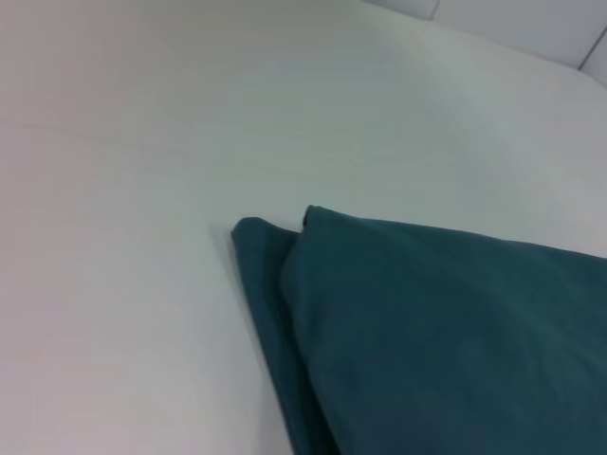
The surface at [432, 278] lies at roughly 368 millimetres from the camera.
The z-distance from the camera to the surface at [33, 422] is 211 millimetres.
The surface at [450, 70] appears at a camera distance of 816 millimetres.
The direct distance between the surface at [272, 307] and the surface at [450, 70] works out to 622 millimetres.
